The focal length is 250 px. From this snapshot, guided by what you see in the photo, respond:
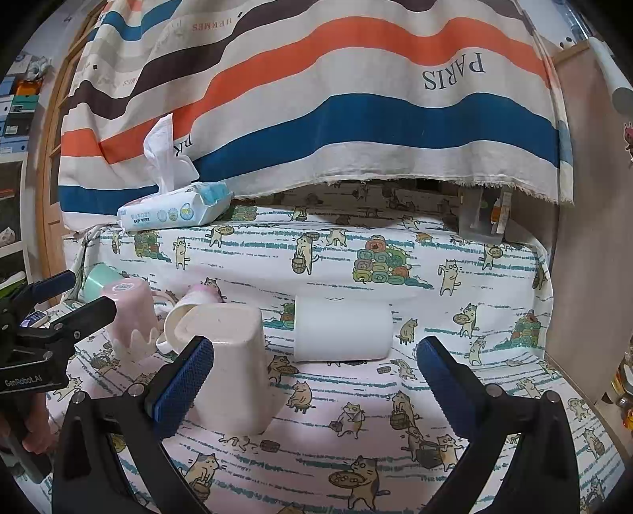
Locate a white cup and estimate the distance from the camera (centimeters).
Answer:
(342, 329), 25.1 centimeters

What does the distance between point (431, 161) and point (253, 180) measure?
0.931 ft

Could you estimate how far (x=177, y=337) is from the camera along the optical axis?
144 mm

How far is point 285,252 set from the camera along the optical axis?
31.9 centimetres

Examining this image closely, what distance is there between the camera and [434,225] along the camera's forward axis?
1.224ft

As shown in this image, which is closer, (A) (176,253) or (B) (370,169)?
(B) (370,169)

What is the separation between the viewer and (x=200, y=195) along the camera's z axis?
331mm

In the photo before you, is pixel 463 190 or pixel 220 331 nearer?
pixel 220 331

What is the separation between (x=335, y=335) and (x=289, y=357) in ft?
0.257

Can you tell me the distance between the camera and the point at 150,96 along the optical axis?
30.7 cm

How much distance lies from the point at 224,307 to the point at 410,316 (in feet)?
0.827

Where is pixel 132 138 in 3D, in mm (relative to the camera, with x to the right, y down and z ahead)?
(-368, -242, 343)

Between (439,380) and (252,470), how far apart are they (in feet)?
0.518

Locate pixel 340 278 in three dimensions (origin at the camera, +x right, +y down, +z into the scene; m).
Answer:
(0.031, 0.027, 0.311)

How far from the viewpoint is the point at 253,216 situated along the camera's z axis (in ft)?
1.376

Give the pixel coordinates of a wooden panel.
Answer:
(587, 237)

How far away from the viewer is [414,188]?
1.456 feet

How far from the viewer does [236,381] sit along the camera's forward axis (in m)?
0.153

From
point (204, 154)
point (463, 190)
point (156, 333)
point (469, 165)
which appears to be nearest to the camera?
point (469, 165)

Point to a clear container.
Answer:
[481,217]
